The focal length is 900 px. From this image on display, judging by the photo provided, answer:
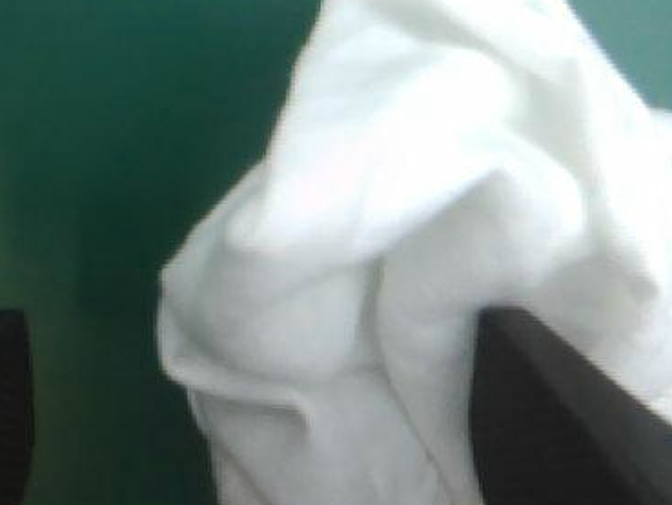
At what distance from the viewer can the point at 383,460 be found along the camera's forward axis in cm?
12.9

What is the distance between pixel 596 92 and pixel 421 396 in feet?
0.15

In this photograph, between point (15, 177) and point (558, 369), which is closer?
point (558, 369)

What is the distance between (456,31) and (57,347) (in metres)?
0.08

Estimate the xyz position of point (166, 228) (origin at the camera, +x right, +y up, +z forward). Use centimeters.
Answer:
(-2.7, 0.4, 14.1)

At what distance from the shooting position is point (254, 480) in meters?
0.13

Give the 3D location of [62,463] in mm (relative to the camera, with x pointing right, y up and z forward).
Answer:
(-45, -34, 150)

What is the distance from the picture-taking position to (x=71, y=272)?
141mm

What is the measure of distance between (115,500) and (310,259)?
6.8cm

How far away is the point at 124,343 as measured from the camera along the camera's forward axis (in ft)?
0.48

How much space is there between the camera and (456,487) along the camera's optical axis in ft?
0.43

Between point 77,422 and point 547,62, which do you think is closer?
point 547,62

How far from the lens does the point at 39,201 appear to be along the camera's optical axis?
0.452 feet

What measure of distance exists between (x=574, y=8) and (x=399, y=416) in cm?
6.6

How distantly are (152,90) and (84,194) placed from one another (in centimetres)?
2.0

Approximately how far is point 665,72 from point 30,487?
0.396 ft

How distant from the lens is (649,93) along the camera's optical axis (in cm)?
14.2

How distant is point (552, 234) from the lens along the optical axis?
11.5cm

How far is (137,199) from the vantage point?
13.9 cm

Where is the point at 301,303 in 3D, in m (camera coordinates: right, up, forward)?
(-0.004, -0.006, 0.115)
